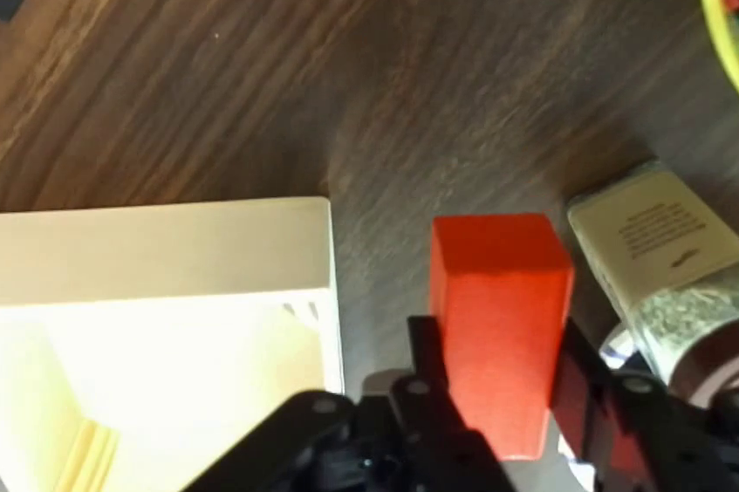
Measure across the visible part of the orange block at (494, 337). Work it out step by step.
Physical span ≈ 2.8 cm
Edge pixels: (441, 337), (562, 337)
Apparent span = 562 - 441 = 121 px
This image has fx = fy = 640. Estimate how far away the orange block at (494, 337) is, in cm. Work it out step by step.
Depth = focal length × physical span / apparent span = 640 × 2.8 / 121 = 14.8 cm
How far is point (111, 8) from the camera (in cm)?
20.6
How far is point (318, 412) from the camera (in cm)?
11.6
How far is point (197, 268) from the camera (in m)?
0.213
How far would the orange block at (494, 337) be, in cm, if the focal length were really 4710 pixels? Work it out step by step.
Depth = focal length × physical span / apparent span = 4710 × 2.8 / 121 = 109.0 cm
